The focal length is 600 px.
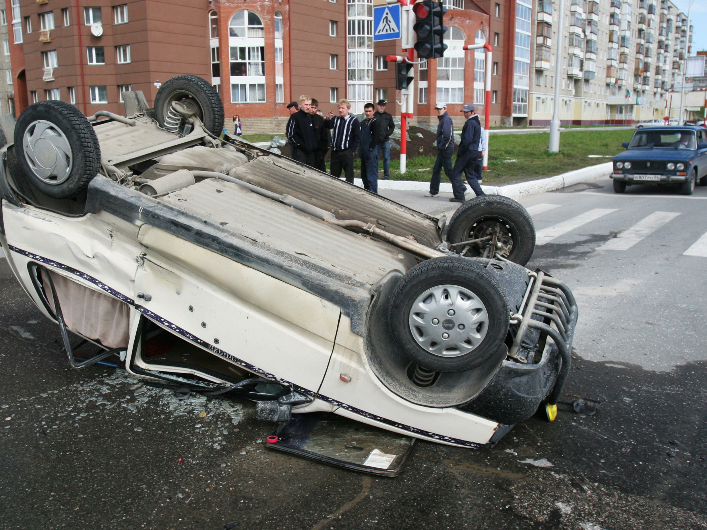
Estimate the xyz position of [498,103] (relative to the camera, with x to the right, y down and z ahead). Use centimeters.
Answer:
(1427, -1602, 5969)

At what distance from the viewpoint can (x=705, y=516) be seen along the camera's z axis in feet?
8.14

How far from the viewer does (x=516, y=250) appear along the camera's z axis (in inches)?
171

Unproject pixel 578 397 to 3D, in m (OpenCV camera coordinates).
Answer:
(1.31, 0.78, 3.55)

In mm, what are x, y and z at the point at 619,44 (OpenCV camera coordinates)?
(35476, -29447, 81494)

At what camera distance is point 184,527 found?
2338 mm

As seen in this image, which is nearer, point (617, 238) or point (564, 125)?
point (617, 238)

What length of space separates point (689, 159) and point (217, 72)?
121 feet

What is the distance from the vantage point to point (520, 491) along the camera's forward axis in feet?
8.64

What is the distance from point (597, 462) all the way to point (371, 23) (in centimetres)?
5411

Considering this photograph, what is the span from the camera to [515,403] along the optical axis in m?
2.73

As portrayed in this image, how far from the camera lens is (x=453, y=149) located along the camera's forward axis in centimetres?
1131

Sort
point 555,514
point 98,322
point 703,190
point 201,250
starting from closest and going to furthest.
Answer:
point 555,514, point 201,250, point 98,322, point 703,190

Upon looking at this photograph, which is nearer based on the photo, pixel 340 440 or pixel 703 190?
pixel 340 440

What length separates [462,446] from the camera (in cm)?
291

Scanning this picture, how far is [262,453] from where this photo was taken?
2899 mm

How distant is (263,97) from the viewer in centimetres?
4366

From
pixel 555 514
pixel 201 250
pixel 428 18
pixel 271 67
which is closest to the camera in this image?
pixel 555 514

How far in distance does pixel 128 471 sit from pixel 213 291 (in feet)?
3.05

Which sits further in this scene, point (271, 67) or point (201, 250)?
point (271, 67)

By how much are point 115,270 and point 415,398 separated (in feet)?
5.61

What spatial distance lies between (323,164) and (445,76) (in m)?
46.9

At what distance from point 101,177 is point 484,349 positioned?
223 cm
